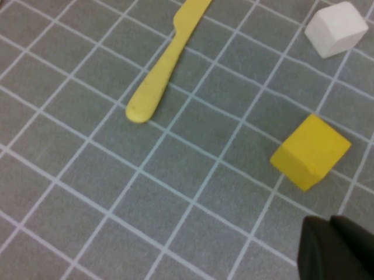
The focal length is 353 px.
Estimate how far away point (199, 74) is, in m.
0.297
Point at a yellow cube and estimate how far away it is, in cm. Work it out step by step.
Pixel: (310, 152)
Edge pixels: (288, 177), (331, 127)
Size in the image = √((331 − 288)² + (177 − 127)²) = 66 px
Physical size ≈ 4.7 cm
Distance = focal length × physical size / size in the image = 353 × 4.7 / 66 = 25.1 cm
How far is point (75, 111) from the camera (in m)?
0.280
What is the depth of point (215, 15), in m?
0.321
